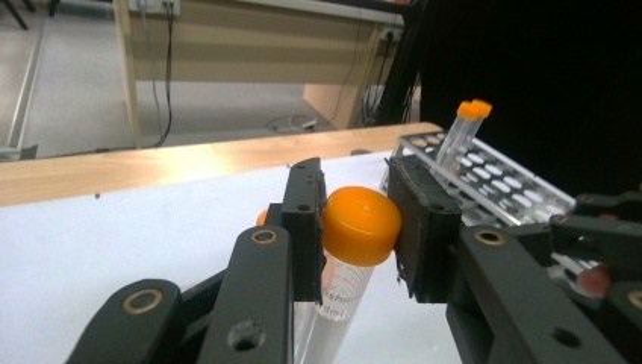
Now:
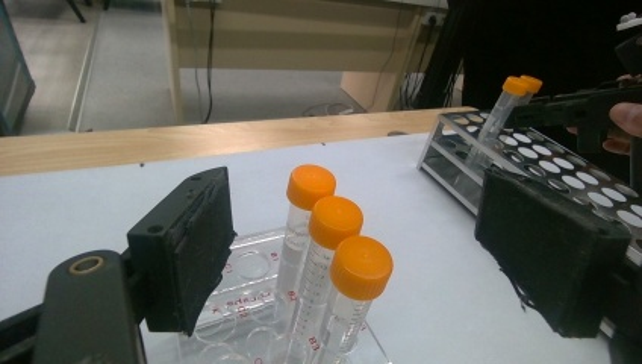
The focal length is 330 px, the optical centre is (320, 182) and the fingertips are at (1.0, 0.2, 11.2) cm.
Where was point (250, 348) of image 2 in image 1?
out of view
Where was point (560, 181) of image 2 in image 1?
[511, 200]
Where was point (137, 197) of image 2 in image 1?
[92, 233]
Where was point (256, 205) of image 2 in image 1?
[222, 236]
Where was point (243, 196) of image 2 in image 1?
[208, 226]
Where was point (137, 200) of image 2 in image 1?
[92, 237]
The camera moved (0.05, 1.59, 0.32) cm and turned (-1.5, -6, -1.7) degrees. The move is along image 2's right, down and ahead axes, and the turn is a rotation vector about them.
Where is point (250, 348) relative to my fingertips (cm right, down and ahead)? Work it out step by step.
Same point in image 1: out of view, so can't triangulate
Depth by eye ≈ 19.2 cm
Right of the camera = (x − centre x) × depth / focal length = (250 − 320) × 19.2 / 330 = -4.1 cm
Down from the camera = (y − centre y) × depth / focal length = (348 − 182) × 19.2 / 330 = 9.7 cm
Offset = (right, down, depth) − fingertips = (-4.1, 9.7, 19.2) − (1.0, 0.2, 11.2) = (-5.1, 9.5, 8.0) cm
Between the fingers? no
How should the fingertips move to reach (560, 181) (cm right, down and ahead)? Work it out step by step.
Same point in image 1: (511, 200)
Lens distortion: small
Without the rotation = (511, 200) rotated by (1.5, 6, 1.7) degrees = (559, 199)
Parallax in y = 199 − 181 = 18 px
Pixels from centre = 199 − 182 = 17 px
Depth = (focal length × move down − pixels from centre × move ahead) / parallax = (330 × 1.59 − 17 × 0.32) / 18 = (524.7 − 5.44) / 18 = 519.26 / 18 = 28.8 cm
Right of the camera ≈ 21.2 cm
Down from the camera ≈ -0.1 cm
Offset = (right, down, depth) − fingertips = (21.2, -0.1, 28.8) − (1.0, 0.2, 11.2) = (20.2, -0.3, 17.6) cm
Between the fingers? no
